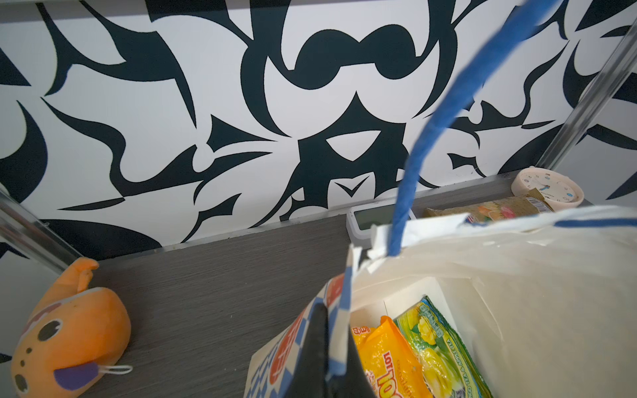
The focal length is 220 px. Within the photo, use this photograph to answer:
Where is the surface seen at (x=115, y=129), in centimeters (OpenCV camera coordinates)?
(-32.7, -9.1, 34.6)

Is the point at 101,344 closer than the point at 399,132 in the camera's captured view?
Yes

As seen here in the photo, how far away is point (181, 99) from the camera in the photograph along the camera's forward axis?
1.133ft

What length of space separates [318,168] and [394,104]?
0.649ft

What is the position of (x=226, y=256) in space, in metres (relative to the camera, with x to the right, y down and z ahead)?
(-0.201, 0.124, 0.455)

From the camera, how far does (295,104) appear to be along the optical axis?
0.398m

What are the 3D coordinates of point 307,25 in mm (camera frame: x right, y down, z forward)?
(-26, -231, 331)

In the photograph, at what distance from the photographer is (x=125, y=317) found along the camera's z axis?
1.073 ft

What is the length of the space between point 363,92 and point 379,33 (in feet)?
0.291

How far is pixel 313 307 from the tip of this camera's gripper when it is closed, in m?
0.008

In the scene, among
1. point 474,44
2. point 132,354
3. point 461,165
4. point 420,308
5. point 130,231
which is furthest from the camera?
point 461,165

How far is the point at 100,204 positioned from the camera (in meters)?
0.412

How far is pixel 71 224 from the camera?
42.1 centimetres

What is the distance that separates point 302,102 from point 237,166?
0.172m

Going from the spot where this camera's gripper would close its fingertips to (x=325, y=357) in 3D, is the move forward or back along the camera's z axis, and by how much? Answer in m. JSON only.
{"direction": "back", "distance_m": 0.029}

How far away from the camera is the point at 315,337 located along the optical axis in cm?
7.3

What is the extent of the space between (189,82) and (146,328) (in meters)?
0.374

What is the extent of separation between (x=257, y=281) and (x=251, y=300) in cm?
3.4

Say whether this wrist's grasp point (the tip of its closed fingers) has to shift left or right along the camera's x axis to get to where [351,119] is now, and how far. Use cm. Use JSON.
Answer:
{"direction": "right", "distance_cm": 5.3}

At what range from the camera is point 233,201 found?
1.593 feet

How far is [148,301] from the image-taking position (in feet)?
1.281

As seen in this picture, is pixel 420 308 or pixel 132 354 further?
pixel 132 354

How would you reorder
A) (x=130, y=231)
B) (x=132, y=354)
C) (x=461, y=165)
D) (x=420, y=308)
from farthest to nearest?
(x=461, y=165) → (x=130, y=231) → (x=132, y=354) → (x=420, y=308)

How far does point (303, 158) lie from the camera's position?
0.469 meters

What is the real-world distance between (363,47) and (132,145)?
16.23 inches

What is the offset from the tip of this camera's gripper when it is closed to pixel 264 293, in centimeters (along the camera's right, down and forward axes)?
(-10.7, 12.1, 30.4)

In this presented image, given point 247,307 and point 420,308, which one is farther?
point 247,307
